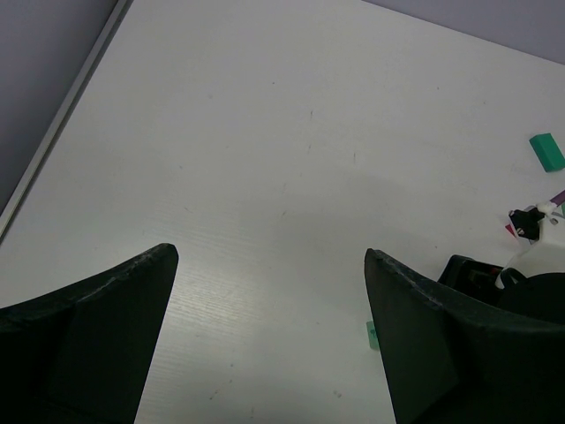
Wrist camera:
<question>depth check: point (457, 299) vs point (234, 327), which is farther</question>
<answer>point (234, 327)</answer>
<question>What is the true 3D distance from point (222, 251) to point (106, 224)?</question>
<answer>roughly 134 mm</answer>
<question>In terms of distance to the camera, which is greater: point (57, 304) or point (106, 224)?</question>
<answer>point (106, 224)</answer>
